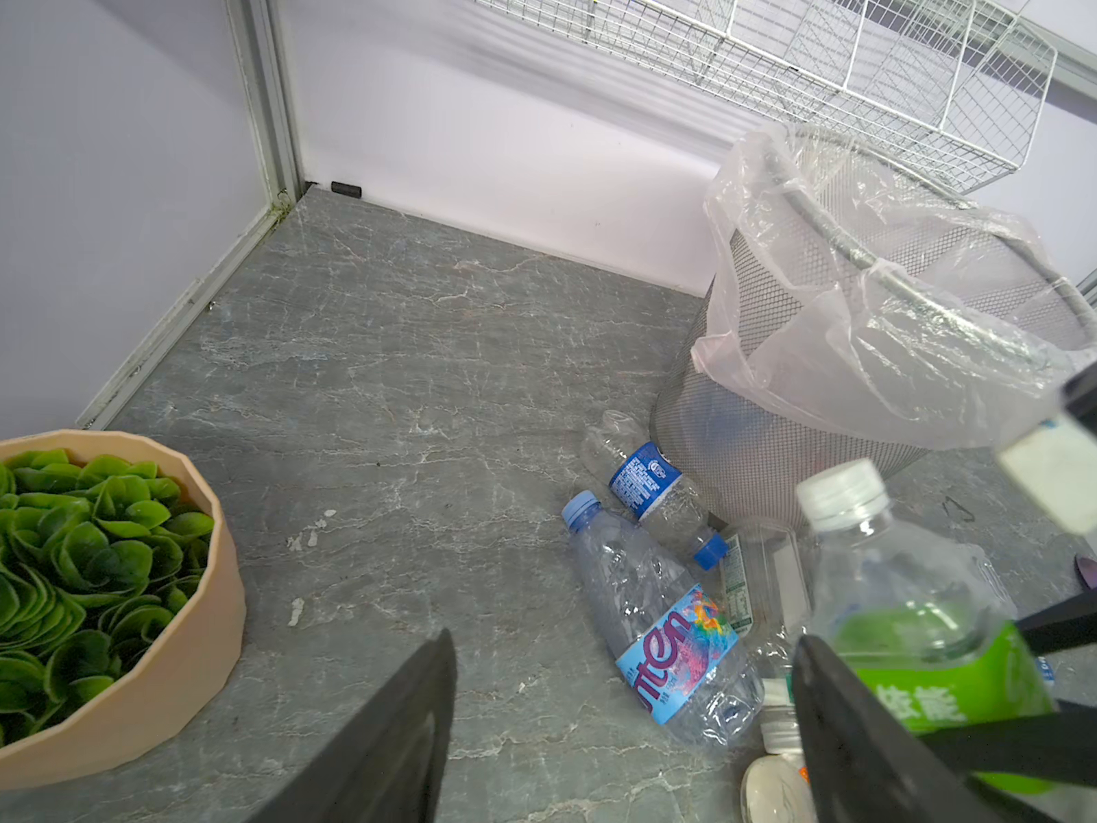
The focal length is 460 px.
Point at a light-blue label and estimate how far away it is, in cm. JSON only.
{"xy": [675, 655], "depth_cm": 32.3}
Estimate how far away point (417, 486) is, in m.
0.394
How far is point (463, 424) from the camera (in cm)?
44.5
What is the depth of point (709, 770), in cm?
33.3
